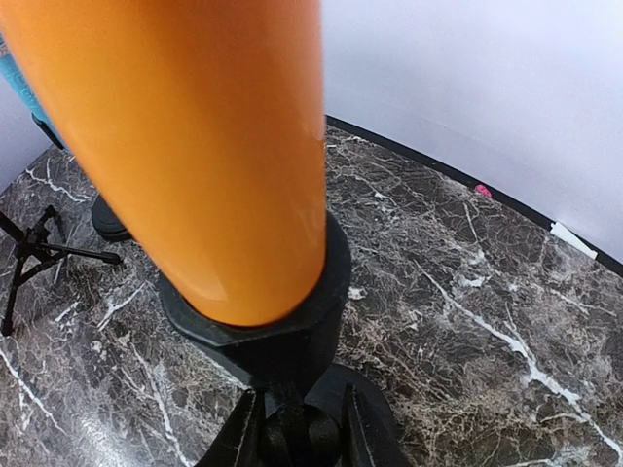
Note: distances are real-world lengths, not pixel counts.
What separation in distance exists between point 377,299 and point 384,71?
9.54 inches

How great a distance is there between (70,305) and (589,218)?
575 millimetres

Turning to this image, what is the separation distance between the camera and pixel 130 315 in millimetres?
292

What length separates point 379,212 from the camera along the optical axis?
321 millimetres

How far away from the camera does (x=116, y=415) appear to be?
9.27 inches

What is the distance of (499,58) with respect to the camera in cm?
23.1

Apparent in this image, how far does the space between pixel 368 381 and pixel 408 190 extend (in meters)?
0.20

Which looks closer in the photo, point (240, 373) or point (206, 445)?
point (240, 373)

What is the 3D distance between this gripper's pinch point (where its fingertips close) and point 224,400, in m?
0.18

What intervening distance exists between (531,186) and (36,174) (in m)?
0.77

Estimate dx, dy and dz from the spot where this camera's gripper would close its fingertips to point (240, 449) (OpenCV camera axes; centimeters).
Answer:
(-1.3, -0.7, -3.4)

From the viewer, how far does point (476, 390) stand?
21.3cm

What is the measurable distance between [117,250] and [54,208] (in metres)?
0.19

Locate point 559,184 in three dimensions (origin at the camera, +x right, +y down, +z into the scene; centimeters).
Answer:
(26.3, -5.1, 26.9)

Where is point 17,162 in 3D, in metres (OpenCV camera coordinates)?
(-0.612, -0.153, 0.522)

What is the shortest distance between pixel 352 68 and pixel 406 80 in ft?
0.23

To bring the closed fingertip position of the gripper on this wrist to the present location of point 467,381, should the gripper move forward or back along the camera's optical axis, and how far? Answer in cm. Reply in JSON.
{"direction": "forward", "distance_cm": 12.5}

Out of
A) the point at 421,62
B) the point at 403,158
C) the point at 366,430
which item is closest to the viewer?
the point at 366,430

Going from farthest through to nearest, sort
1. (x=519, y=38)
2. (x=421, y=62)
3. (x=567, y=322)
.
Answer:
(x=421, y=62) > (x=567, y=322) > (x=519, y=38)

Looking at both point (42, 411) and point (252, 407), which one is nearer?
point (252, 407)

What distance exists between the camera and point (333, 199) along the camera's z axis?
1.113 feet

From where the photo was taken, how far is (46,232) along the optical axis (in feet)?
1.03

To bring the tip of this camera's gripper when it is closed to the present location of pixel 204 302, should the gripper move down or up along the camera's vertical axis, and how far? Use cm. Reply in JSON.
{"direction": "up", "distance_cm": 3.9}

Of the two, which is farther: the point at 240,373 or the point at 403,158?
the point at 403,158

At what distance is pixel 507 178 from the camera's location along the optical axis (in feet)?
1.03

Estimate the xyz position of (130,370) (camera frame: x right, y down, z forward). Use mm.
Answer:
(-156, 124, 260)

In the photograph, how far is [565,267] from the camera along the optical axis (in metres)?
0.25
